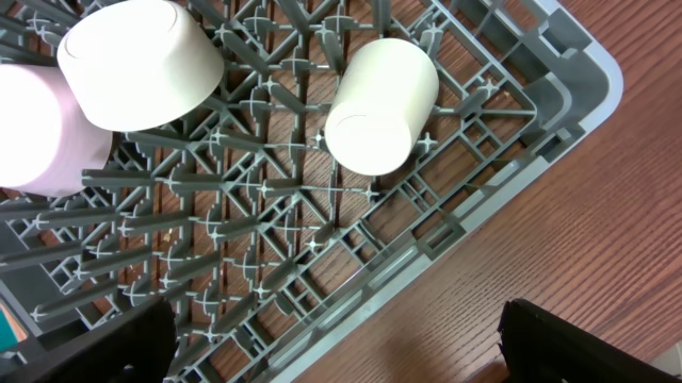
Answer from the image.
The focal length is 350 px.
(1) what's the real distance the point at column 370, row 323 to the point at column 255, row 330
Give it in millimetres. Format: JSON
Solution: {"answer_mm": 113}
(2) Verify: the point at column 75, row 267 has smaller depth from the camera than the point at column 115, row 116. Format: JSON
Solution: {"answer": false}
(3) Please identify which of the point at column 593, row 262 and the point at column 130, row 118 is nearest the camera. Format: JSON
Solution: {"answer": "point at column 130, row 118"}
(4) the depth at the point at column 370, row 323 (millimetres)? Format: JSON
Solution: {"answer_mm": 336}
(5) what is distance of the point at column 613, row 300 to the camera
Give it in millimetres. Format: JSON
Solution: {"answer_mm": 306}
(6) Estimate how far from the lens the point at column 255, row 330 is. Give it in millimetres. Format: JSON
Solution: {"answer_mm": 337}
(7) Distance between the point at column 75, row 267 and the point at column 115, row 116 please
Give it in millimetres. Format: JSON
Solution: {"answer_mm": 205}
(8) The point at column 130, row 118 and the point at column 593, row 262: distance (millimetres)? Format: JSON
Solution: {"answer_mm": 404}
